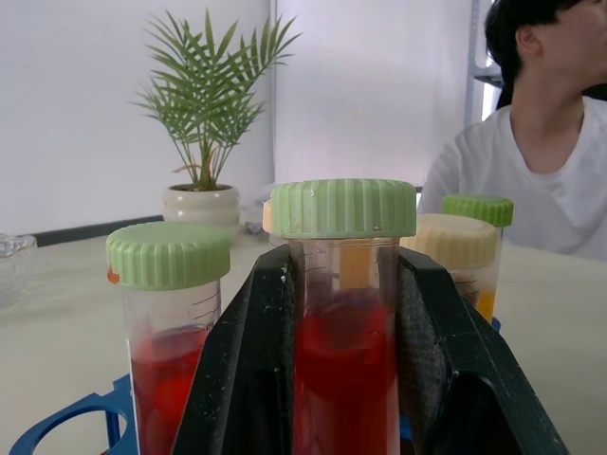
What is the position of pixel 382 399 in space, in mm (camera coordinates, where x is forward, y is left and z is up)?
(82, -17, -37)

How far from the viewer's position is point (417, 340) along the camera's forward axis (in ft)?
0.231

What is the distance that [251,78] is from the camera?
465mm

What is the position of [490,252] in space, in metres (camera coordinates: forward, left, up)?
(0.133, -0.066, -0.008)

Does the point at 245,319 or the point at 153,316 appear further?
the point at 153,316

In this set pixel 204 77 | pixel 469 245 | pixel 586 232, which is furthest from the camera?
pixel 586 232

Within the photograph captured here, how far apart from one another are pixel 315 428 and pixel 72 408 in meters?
0.106

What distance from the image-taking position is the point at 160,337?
0.112 m

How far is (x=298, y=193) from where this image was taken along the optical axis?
76 mm

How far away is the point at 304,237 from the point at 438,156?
891 millimetres

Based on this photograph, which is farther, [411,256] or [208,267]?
[208,267]

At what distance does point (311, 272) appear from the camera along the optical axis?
0.081 meters

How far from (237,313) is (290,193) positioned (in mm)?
26

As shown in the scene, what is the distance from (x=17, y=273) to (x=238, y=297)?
352 mm

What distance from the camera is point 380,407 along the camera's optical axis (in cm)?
8.2

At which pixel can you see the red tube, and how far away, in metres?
[346, 378], 0.080 metres

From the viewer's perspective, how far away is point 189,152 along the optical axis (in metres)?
0.483

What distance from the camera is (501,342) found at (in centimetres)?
6.2
